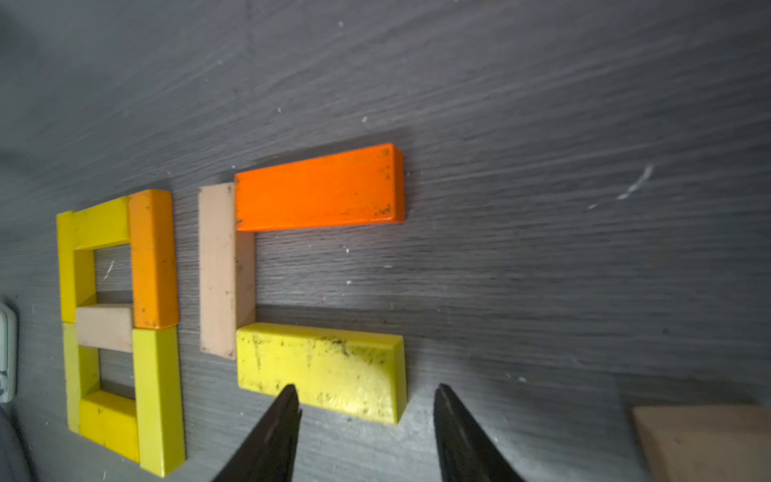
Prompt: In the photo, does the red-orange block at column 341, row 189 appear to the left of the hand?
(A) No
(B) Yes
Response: B

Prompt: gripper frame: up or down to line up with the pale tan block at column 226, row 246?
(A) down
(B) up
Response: B

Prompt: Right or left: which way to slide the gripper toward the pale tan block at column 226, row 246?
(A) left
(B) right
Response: A

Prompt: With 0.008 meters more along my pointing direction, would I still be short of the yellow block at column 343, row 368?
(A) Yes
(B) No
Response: A

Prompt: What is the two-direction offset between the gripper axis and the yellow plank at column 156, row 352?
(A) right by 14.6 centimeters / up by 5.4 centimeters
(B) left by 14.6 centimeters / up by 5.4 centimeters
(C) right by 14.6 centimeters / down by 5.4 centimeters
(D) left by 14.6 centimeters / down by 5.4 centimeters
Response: D

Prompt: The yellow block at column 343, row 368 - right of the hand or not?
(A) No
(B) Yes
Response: A

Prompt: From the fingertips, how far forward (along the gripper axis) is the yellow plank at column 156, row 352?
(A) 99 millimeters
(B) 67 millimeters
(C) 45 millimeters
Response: B

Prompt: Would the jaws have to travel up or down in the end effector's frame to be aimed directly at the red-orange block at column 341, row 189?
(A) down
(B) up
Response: B

